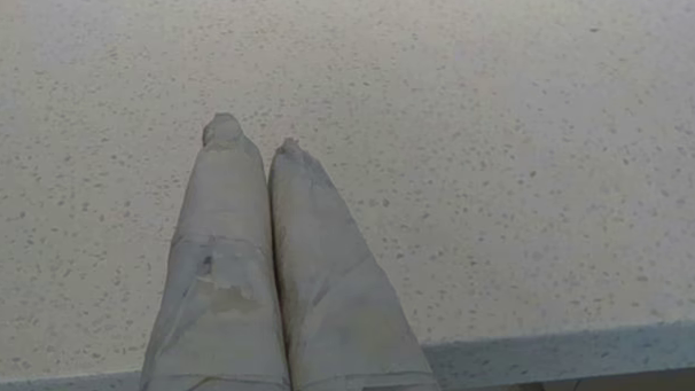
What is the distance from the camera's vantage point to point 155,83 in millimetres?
446

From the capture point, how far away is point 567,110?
45.4cm

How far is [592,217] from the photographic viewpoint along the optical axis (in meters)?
0.392

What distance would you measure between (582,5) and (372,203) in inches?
9.90

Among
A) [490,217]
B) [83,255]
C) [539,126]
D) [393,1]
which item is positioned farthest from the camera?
[393,1]

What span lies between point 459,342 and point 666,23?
30.7 cm

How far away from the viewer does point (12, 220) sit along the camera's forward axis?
35.1 centimetres

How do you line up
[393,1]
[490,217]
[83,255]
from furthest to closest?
1. [393,1]
2. [490,217]
3. [83,255]

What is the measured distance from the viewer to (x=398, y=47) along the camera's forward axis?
0.490 m

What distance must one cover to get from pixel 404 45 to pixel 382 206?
150mm

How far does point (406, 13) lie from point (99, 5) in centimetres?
21.3

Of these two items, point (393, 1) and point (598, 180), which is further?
point (393, 1)

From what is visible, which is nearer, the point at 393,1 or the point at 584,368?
the point at 584,368

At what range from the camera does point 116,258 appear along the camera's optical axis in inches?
13.38

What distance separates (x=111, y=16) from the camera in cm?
50.1

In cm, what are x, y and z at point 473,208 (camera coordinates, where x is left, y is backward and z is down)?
(-6.0, -38.8, 0.7)

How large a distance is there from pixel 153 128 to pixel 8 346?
0.159 metres

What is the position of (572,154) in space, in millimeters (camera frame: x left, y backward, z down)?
(-116, -425, -21)

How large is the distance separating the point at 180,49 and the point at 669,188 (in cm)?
28.8

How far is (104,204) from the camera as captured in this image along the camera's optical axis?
1.197ft

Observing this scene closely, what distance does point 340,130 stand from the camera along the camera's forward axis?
0.424m

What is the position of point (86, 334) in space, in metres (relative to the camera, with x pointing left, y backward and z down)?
(0.113, -0.308, 0.061)

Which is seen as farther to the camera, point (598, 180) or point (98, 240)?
point (598, 180)
